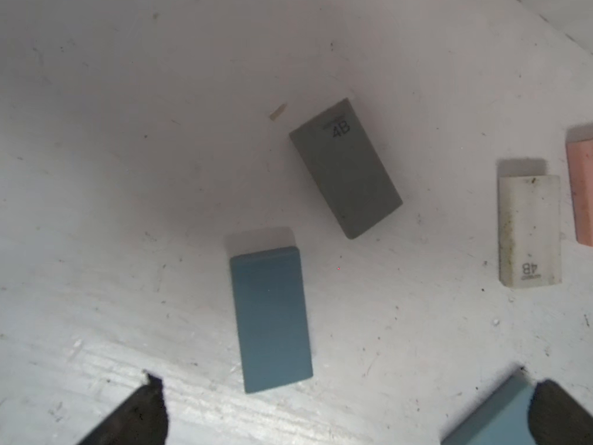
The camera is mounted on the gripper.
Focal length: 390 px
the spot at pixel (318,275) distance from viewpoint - 16cm.
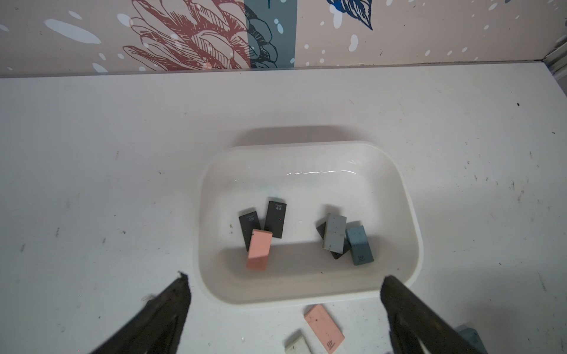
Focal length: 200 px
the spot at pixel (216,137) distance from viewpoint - 32cm.
